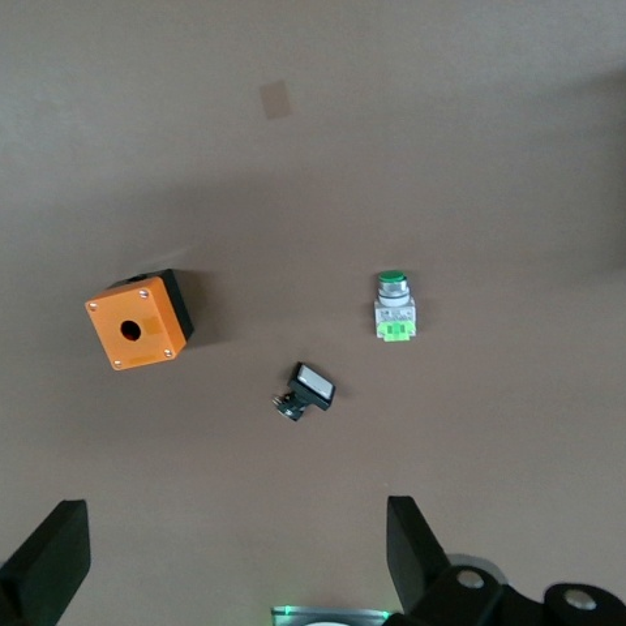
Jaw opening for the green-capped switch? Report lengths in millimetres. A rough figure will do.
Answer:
38 mm.
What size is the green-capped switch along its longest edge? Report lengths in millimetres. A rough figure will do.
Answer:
68 mm.
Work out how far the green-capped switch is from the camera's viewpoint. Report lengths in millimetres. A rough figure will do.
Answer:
479 mm.
